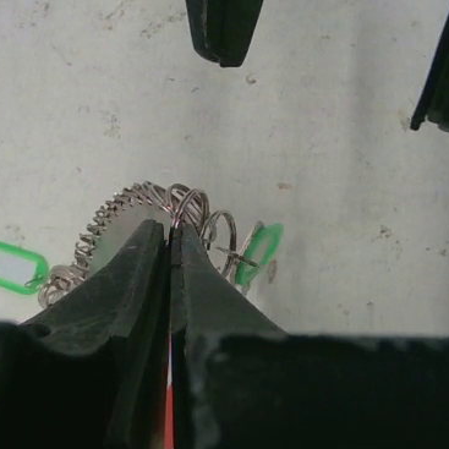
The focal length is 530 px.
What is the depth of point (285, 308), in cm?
24.2
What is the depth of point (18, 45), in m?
0.340
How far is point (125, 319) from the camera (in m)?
0.080
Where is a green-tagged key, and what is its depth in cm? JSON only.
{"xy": [9, 267], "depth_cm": 28.9}
